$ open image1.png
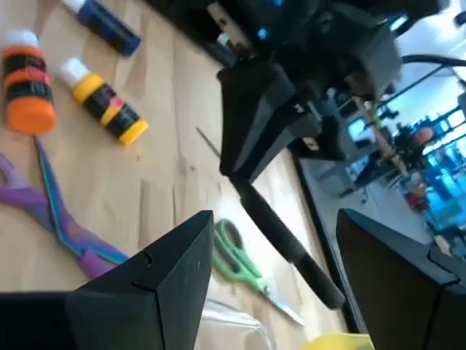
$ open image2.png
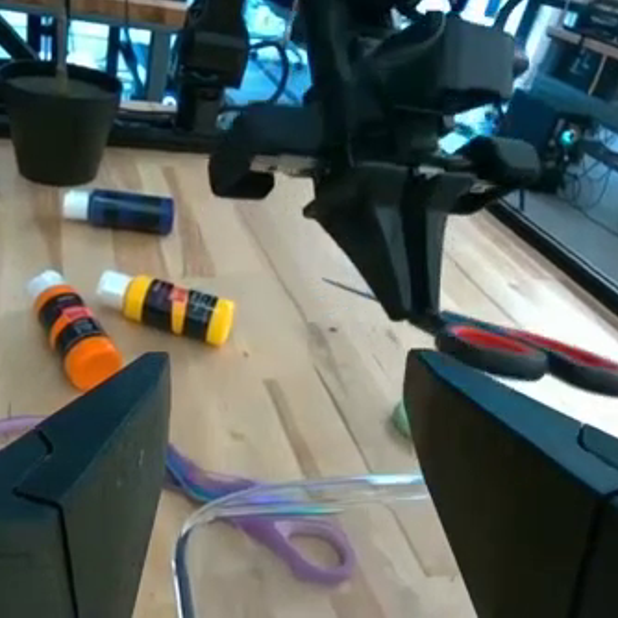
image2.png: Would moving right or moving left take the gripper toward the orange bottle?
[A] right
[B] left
B

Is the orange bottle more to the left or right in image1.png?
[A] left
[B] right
A

